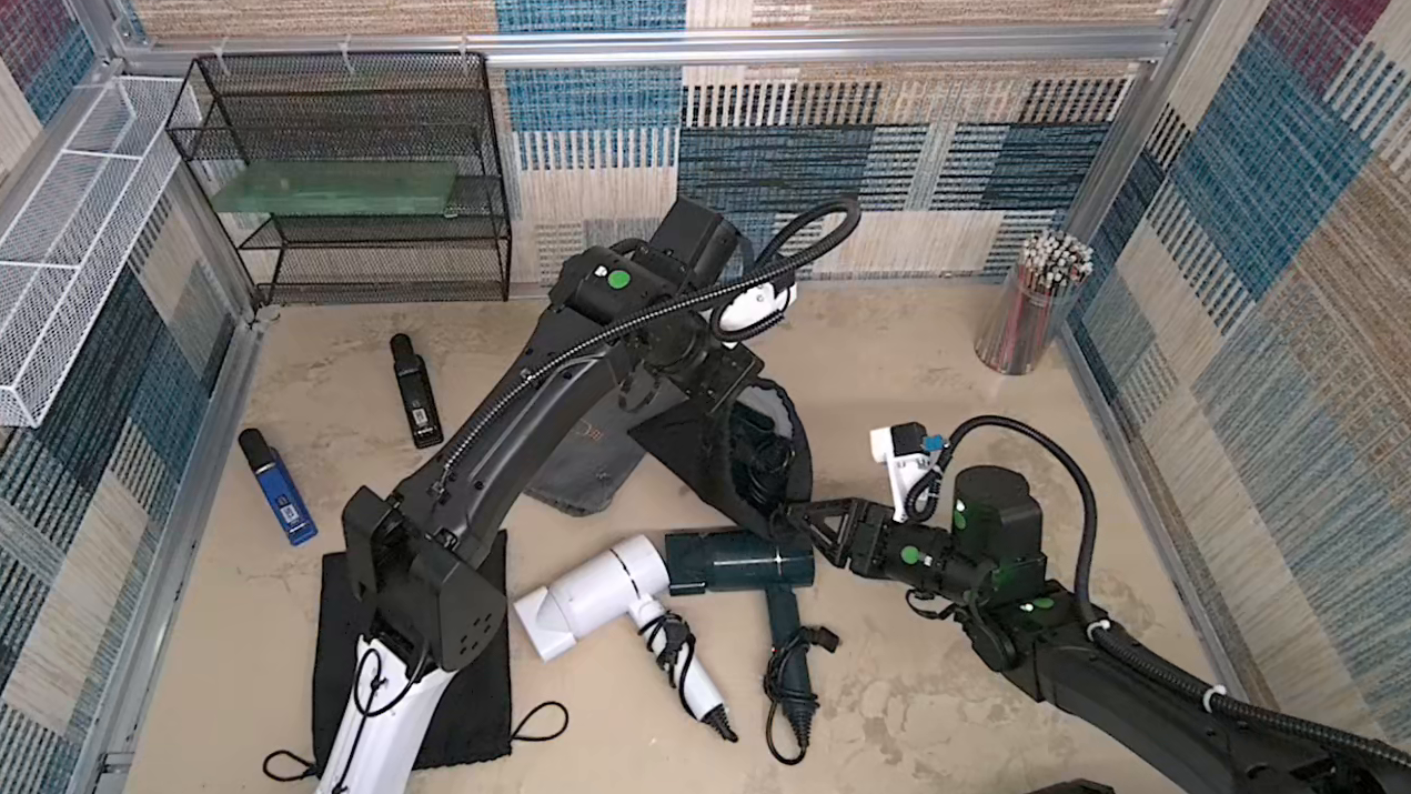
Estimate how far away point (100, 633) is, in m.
0.918
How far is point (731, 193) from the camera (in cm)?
116.3
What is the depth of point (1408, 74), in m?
0.697
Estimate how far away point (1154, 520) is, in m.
1.044
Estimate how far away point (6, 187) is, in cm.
78.5
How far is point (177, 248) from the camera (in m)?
1.102
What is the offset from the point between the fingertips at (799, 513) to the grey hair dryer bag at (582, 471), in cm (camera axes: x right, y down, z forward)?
-22.6, -2.0, 18.4
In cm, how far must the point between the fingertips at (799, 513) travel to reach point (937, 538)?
14.3
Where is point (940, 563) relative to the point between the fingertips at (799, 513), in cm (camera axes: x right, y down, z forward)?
9.7, 2.4, -11.6
